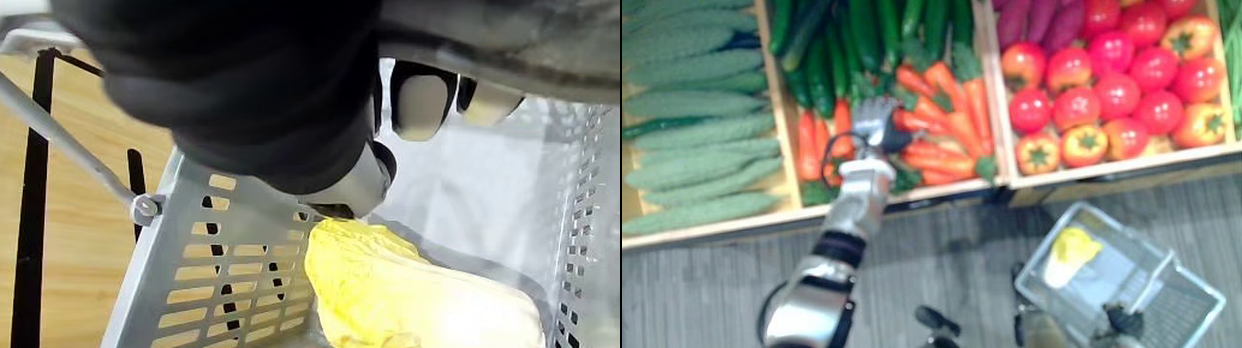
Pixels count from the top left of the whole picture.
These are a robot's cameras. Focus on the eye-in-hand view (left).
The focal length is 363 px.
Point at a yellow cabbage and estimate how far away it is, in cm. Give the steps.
Location: (424, 311)
Edge pixels: (316, 297), (538, 310)
Size in the image = sqrt((538 - 316)**2 + (310 - 297)**2) = 222 px
Physical size ~ 18.7 cm
Distance from the camera = focal length * physical size / size in the image = 363 * 18.7 / 222 = 30.6 cm
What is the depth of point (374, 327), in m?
0.311
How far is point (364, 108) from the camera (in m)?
0.077
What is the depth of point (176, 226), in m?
0.237
